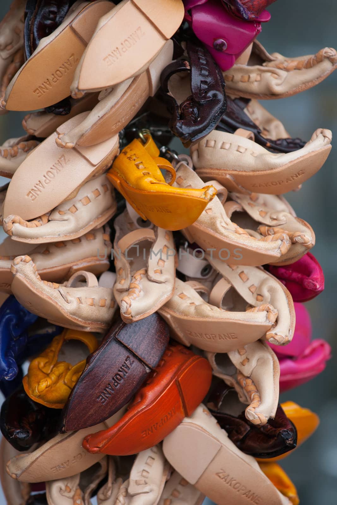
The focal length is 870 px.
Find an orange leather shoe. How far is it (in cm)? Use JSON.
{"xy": [156, 404], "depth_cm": 37.0}
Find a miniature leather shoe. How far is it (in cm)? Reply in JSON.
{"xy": [258, 161], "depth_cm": 38.3}
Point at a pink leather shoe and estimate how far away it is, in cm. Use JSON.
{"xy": [301, 353], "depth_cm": 49.7}
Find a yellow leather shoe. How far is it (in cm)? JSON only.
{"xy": [155, 187], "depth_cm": 35.0}
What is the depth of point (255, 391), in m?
0.375
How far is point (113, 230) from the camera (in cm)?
41.3
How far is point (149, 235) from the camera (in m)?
0.384
